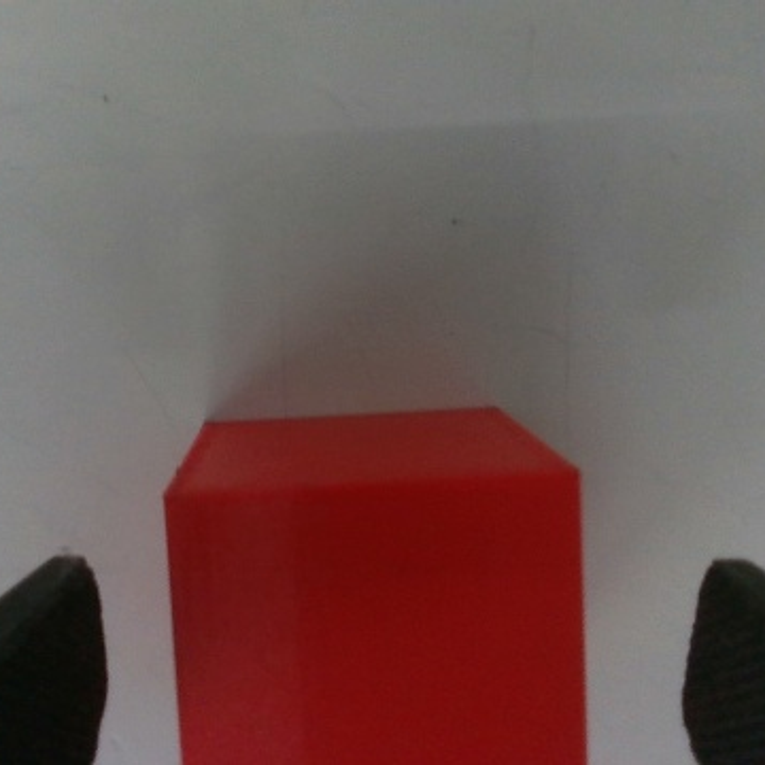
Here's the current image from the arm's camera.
[INFO] left-right and up-down from the tool axis to the red cube: left 0.003 m, up 0.008 m
[INFO] the red cube distance from viewpoint: 0.115 m
